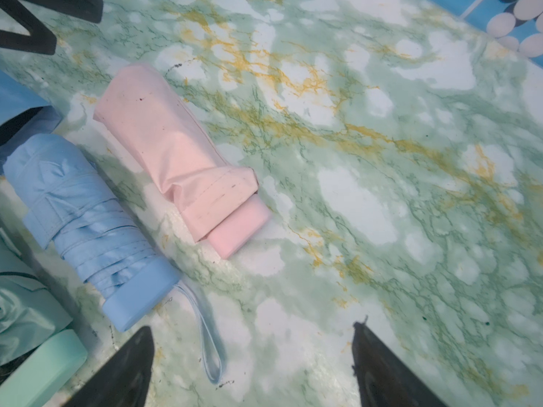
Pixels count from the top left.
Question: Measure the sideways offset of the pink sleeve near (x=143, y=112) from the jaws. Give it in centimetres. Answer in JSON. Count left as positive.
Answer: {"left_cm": 8.6}

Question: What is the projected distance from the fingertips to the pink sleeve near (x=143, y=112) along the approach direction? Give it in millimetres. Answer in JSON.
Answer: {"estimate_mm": 147}

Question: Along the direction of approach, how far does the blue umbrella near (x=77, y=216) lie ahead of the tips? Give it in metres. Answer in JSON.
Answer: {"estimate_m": 0.097}

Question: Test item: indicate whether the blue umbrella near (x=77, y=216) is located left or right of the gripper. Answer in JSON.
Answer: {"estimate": "left"}

